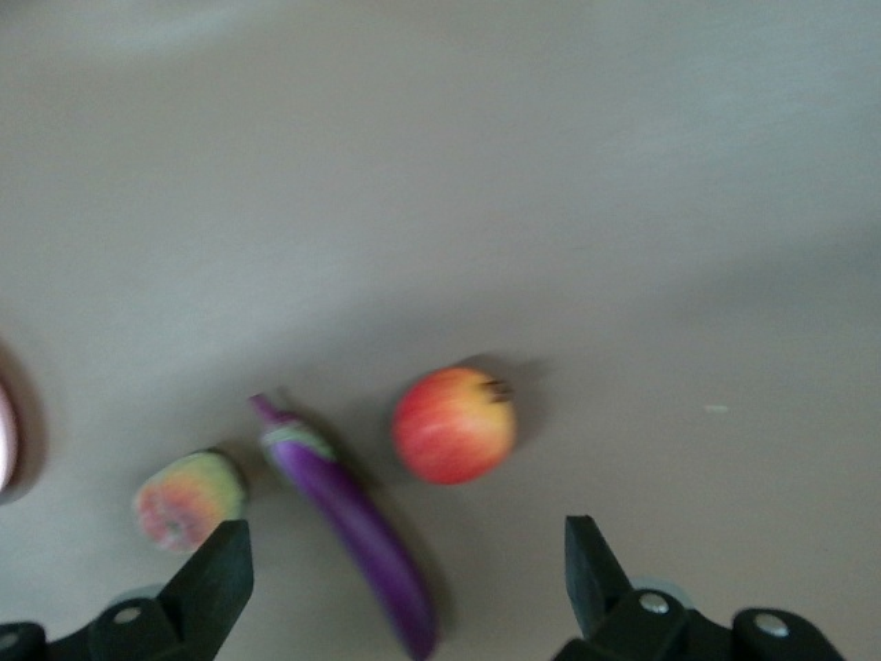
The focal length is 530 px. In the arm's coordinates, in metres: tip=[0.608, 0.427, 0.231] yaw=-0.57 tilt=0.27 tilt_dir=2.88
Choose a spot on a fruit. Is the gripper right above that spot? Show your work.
Fruit: at (454, 426)
Going straight down, the gripper lands at: (506, 354)
Error right in the picture ≈ -0.024 m
Error up in the picture ≈ -0.033 m
Picture right, in the arm's axes = (cos(yaw), sin(yaw)) = (cos(-0.57), sin(-0.57)) = (0.842, -0.540)
Picture up, in the arm's axes = (-sin(yaw), cos(yaw)) = (0.540, 0.842)
Move = error right * picture right + error up * picture up = -0.024 * (0.842, -0.540) + (-0.033) * (0.540, 0.842) = (-0.038, -0.015) m
New position = tip + move = (0.608, 0.427) + (-0.038, -0.015) = (0.570, 0.412) m
Length of the move = sqrt((-0.038)^2 + (-0.015)^2) = 0.041 m
Lined up (within 0.02 m)? 0.041 >= 0.02, so no
